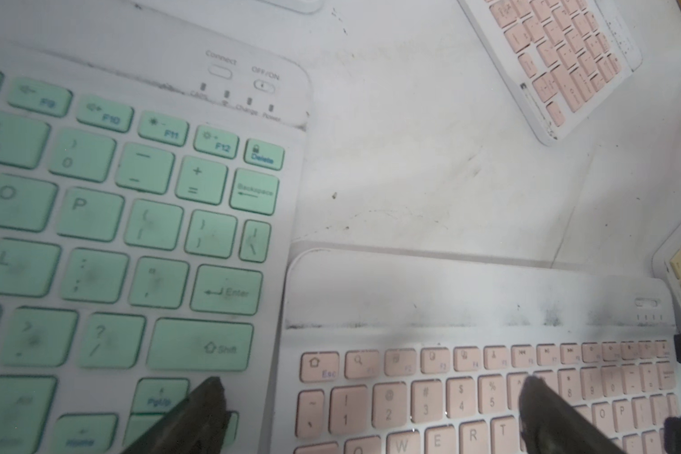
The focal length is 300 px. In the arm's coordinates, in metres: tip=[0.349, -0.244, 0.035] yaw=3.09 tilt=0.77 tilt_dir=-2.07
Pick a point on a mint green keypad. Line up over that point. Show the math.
Mint green keypad: at (41, 329)
Where the gripper would land: (351, 377)
Gap right in the picture ≈ -0.092 m
Gap up in the picture ≈ 0.021 m
Picture right, in the arm's axes = (cos(yaw), sin(yaw)) = (cos(3.09), sin(3.09)) = (-0.999, 0.052)
Picture up, in the arm's axes = (-sin(yaw), cos(yaw)) = (-0.052, -0.999)
Move = gap right × picture right + gap up × picture up = -0.092 × (-0.999, 0.052) + 0.021 × (-0.052, -0.999) = (0.091, -0.026) m
Goal = tip + move = (0.349, -0.244) + (0.091, -0.026) = (0.440, -0.270) m
Length of the move = √(0.091² + (-0.026)²) = 0.095 m
Already lined up (within 0.02 m)? 0.095 ≥ 0.02, so no
